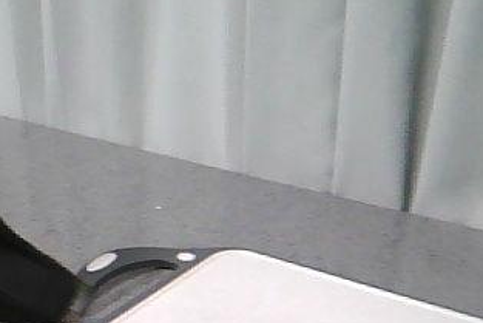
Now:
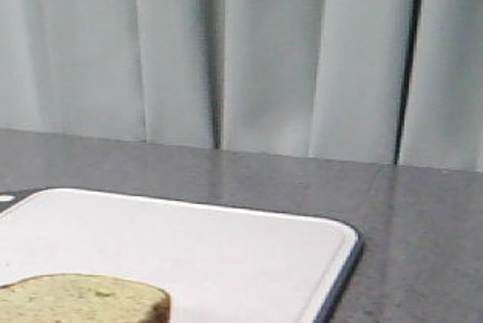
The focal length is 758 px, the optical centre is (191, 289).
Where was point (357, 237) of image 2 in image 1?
out of view
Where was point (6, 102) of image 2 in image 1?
[195, 136]
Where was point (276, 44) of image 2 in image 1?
out of view
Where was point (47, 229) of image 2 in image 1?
[224, 303]
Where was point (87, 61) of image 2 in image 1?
[281, 107]
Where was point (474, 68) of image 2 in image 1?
out of view
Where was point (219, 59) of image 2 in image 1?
[423, 120]
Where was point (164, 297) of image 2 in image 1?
out of view
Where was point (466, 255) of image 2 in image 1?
out of view
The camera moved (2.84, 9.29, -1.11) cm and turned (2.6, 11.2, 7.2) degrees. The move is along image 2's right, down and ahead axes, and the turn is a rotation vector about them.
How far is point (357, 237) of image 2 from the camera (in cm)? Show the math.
Same point in image 1: out of view, so can't triangulate
Estimated depth ≈ 59.5 cm
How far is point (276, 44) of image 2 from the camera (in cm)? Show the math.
Same point in image 1: out of view, so can't triangulate
Estimated depth ≈ 77.9 cm
